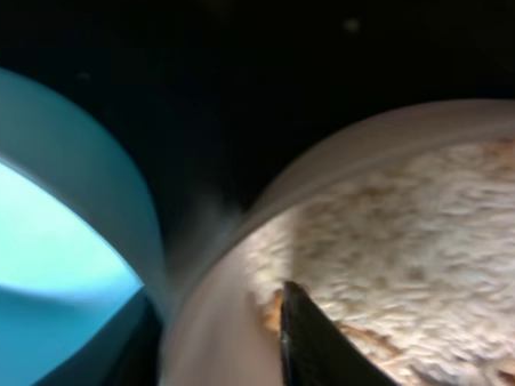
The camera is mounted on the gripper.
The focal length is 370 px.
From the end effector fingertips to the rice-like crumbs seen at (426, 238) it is 0.058 m.
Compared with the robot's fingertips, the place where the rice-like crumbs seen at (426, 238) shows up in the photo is higher.
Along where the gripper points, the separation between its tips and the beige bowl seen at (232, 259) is 0.011 m.
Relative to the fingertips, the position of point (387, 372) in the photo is lower.
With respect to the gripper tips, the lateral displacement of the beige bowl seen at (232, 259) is 0.004 m to the right.
